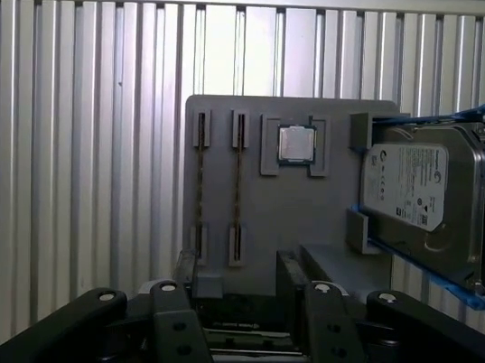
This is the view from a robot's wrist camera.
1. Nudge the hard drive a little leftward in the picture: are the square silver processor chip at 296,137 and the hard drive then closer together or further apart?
closer together
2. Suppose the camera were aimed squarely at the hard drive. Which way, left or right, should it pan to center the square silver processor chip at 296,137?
left
